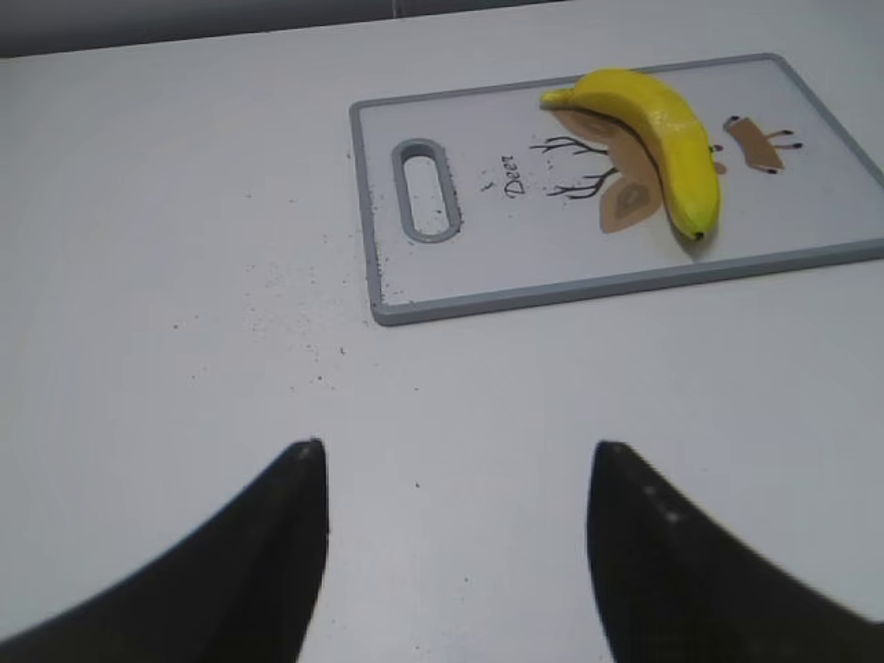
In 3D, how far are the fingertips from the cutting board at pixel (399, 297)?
About 0.315 m.
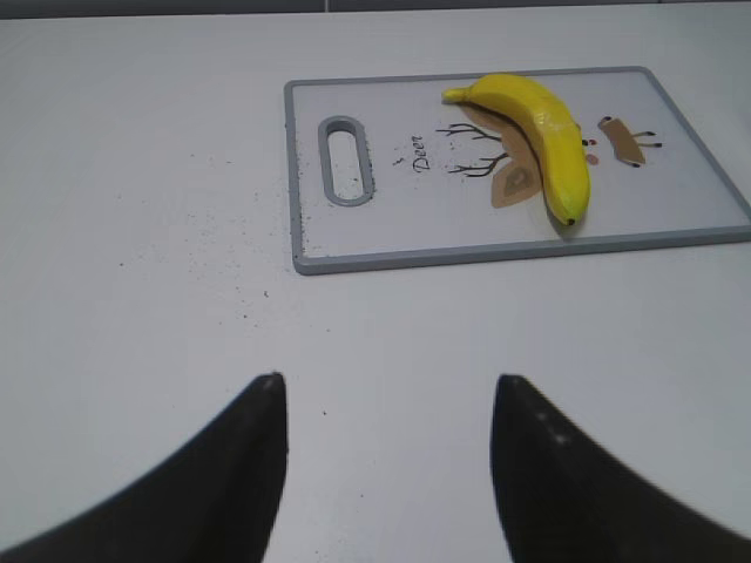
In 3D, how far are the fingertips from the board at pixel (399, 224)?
About 0.330 m.
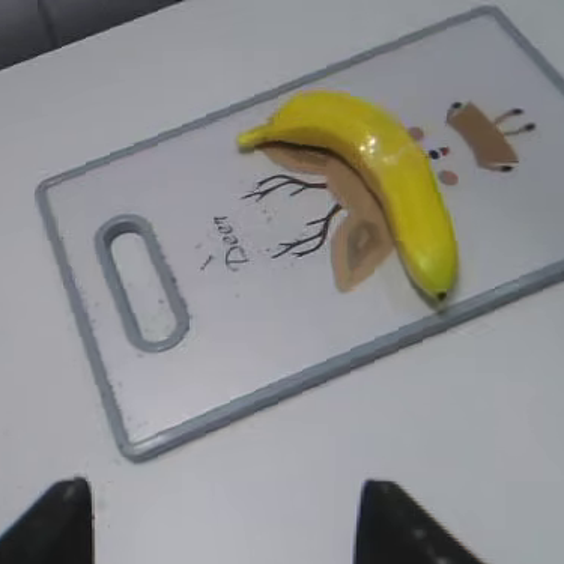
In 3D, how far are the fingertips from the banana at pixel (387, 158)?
About 0.378 m.
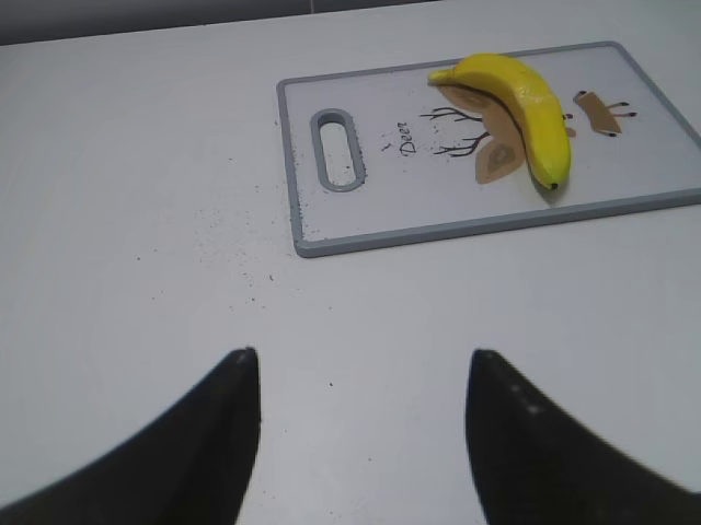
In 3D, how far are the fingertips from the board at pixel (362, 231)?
About 0.313 m.
